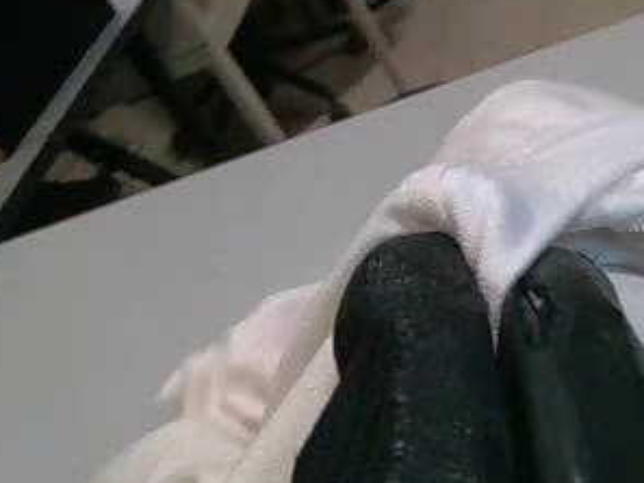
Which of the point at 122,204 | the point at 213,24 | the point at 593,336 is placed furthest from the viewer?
the point at 213,24

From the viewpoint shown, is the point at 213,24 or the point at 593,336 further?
the point at 213,24

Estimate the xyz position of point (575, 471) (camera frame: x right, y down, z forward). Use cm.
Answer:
(1.8, 1.6, 6.0)

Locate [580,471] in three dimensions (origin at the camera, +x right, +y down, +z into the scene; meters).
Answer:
(0.018, 0.016, 0.060)

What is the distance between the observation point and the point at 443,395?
66mm

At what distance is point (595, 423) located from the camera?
2.46 inches

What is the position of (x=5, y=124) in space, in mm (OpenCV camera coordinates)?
(-272, -101, 789)

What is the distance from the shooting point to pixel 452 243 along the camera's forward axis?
87 millimetres

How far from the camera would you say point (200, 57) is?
41.88 inches

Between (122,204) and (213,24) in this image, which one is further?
(213,24)

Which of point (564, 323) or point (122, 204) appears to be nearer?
point (564, 323)

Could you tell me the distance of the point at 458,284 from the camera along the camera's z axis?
3.12 inches

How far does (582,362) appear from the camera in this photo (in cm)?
6.8

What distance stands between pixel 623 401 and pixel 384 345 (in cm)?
1.9

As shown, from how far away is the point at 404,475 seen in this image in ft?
0.20

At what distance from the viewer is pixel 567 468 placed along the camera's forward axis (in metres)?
0.06

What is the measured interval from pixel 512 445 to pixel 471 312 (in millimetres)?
13

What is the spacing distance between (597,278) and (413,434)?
28mm

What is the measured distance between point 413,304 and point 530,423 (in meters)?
0.01

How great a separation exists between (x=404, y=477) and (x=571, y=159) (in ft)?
0.20

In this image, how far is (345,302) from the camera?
0.272ft

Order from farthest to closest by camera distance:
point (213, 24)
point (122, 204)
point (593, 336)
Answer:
point (213, 24)
point (122, 204)
point (593, 336)
